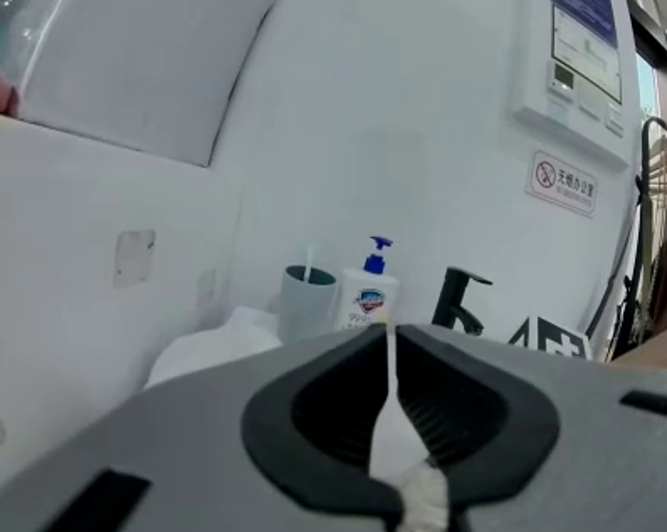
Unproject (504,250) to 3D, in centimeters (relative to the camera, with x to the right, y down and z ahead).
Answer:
(38.3, -1.9, 49.2)

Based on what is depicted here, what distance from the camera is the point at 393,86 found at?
41.6 centimetres

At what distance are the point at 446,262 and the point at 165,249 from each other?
485 mm

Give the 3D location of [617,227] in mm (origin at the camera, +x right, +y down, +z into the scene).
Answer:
(825, -59, 459)

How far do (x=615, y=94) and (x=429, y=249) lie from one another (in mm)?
743

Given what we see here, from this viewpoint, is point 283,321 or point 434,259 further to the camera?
point 434,259

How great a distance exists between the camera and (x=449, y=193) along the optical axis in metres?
0.466

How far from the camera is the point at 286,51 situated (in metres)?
0.407

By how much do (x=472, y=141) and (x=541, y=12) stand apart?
465 millimetres

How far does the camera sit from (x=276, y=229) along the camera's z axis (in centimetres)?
49.4

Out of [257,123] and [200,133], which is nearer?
[200,133]

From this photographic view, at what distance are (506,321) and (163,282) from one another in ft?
2.197

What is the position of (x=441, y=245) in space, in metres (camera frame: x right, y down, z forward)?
(0.221, -0.036, 0.493)

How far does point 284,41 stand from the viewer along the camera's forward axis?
0.400m

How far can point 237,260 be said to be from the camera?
0.510 metres

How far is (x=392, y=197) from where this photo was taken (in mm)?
473

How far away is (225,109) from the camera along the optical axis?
44.1cm

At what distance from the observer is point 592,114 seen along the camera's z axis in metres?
0.350

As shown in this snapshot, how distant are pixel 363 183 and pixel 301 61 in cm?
28.9

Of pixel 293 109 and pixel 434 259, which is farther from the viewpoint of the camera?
pixel 434 259

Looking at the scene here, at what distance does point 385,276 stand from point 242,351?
25.1cm
